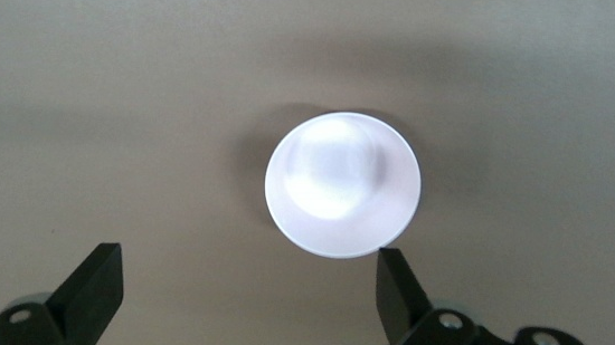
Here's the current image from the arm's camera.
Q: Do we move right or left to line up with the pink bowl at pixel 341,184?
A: From what I can see, right.
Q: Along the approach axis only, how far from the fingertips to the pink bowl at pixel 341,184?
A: Around 200 millimetres forward.
